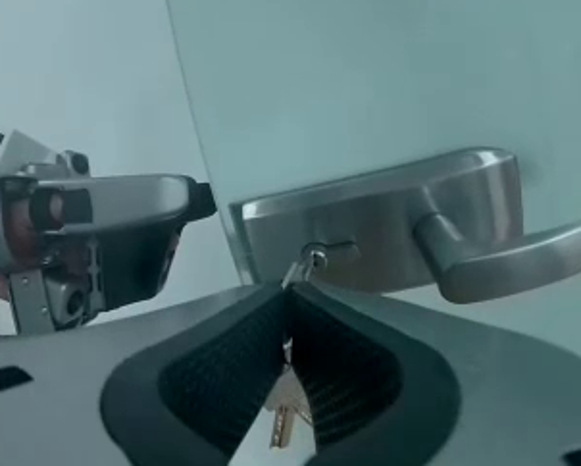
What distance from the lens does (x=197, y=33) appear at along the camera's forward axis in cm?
14.8

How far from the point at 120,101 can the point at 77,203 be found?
0.386ft

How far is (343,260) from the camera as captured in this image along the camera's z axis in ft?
0.58

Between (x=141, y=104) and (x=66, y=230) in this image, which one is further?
(x=141, y=104)

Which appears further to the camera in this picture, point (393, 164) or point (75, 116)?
point (75, 116)

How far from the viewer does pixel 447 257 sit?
12.3cm

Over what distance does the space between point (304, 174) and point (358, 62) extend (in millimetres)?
74

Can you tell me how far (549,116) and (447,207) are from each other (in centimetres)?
8.9

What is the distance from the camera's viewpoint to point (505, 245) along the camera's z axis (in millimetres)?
113

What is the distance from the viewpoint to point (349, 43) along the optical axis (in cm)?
13.8

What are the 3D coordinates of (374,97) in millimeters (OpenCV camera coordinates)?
(49, -75, 149)

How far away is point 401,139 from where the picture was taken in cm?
15.6

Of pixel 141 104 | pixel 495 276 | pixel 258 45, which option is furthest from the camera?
pixel 141 104

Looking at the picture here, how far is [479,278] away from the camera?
0.378ft

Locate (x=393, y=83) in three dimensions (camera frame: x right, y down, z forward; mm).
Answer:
(60, -81, 143)

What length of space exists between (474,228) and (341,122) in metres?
0.10

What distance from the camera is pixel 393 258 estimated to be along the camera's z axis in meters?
0.17

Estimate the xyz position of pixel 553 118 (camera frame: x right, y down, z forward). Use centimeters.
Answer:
(16.3, -5.7, 13.3)

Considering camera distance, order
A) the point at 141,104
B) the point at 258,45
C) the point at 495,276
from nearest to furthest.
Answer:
the point at 495,276 → the point at 258,45 → the point at 141,104

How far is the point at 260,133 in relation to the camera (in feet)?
0.55

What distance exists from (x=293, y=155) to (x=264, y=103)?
0.04 meters

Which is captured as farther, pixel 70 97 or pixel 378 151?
pixel 70 97

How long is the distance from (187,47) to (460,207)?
7.62 inches
